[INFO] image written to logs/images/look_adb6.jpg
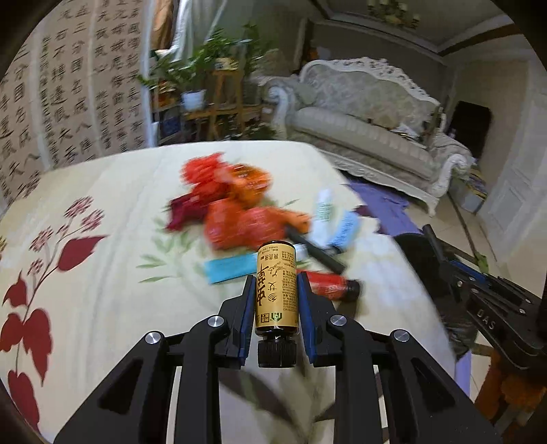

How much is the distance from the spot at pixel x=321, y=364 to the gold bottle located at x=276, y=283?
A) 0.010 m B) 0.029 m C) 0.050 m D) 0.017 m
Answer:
C) 0.050 m
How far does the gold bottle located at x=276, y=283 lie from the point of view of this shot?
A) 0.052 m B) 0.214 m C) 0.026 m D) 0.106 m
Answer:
D) 0.106 m
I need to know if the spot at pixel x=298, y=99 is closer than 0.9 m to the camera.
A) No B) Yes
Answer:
A) No
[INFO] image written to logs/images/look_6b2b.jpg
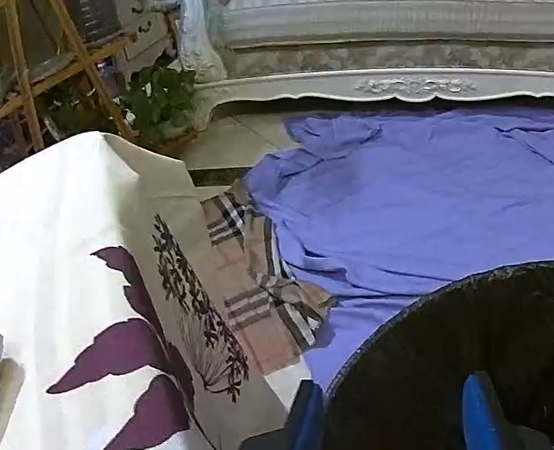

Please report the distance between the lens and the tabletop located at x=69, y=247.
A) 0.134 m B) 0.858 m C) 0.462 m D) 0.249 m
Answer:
D) 0.249 m
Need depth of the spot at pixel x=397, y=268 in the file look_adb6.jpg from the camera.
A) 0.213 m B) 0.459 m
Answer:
A) 0.213 m
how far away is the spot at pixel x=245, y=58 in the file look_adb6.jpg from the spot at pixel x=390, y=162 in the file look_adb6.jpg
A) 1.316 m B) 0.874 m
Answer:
A) 1.316 m
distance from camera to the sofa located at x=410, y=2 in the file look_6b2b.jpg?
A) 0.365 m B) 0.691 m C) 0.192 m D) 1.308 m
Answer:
D) 1.308 m
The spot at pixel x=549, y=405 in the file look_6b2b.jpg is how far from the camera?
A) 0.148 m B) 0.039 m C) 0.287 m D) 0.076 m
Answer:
C) 0.287 m
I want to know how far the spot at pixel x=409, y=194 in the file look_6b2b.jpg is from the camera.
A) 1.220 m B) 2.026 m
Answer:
A) 1.220 m
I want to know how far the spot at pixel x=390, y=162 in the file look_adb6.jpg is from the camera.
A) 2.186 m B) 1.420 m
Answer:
B) 1.420 m
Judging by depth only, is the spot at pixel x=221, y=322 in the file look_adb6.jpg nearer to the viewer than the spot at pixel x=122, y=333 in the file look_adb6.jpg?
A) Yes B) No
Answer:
A) Yes
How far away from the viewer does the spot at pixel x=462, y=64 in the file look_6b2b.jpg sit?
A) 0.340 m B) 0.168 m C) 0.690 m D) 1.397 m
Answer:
D) 1.397 m
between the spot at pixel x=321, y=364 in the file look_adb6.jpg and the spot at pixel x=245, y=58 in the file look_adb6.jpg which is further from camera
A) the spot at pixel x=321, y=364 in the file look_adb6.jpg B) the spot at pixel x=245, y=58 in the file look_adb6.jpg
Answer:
B) the spot at pixel x=245, y=58 in the file look_adb6.jpg
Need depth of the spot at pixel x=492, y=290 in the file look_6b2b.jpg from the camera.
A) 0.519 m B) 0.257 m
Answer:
B) 0.257 m
